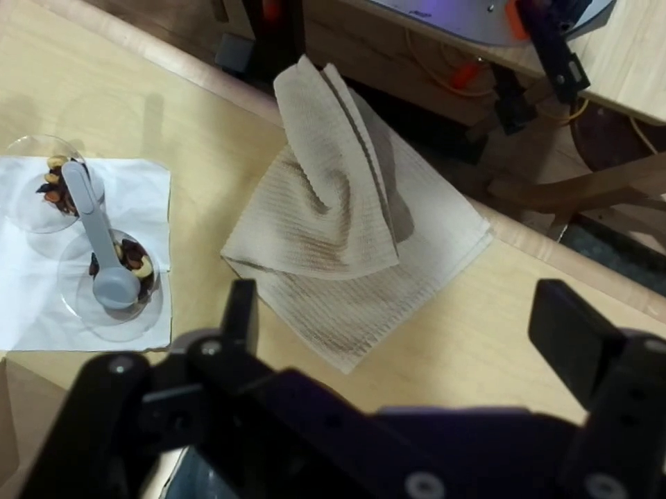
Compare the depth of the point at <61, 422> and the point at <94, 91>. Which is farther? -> the point at <94, 91>
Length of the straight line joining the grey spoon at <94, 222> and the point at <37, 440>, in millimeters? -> about 221 millimetres
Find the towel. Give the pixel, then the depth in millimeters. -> <335, 243>, 498 millimetres
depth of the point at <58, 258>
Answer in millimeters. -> about 507 millimetres
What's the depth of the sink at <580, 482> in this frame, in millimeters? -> not in frame
